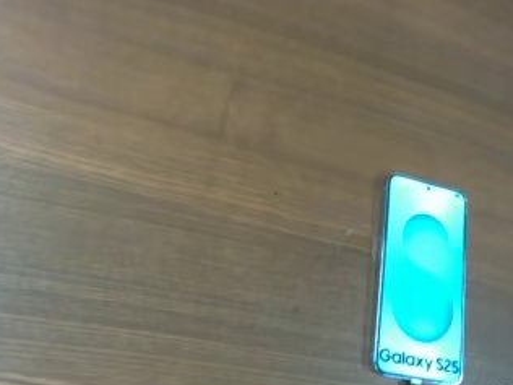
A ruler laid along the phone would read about 14.4 cm.
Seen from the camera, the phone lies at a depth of 37.5 cm.
